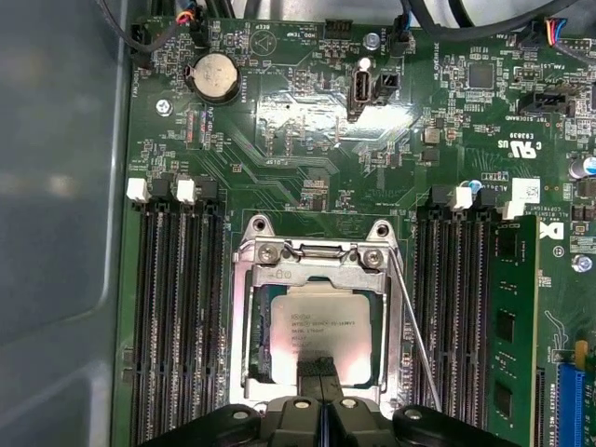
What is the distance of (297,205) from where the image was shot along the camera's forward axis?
168 mm

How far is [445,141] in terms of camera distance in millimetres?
170

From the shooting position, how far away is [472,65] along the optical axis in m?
0.171

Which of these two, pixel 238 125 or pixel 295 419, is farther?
pixel 238 125

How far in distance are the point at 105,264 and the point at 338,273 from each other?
0.101m

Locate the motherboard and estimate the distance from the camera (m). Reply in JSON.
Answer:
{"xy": [307, 112], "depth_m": 0.170}

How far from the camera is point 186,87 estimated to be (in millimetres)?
170

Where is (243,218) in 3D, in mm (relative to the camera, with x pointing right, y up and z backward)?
(-24, 4, -168)

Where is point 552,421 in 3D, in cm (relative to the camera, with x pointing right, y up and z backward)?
(11.6, -8.8, -16.6)

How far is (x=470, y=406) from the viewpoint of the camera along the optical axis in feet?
0.535

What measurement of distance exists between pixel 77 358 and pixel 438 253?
15.5 cm

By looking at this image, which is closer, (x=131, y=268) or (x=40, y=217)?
(x=40, y=217)

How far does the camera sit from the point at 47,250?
12.2cm

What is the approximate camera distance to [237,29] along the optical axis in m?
0.171

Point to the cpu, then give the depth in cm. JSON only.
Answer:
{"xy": [317, 320], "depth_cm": 14.9}

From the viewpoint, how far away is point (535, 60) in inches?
6.75

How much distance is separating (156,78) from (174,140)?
1.19 inches

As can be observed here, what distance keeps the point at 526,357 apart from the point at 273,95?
15.0 centimetres

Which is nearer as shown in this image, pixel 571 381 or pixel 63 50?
pixel 63 50
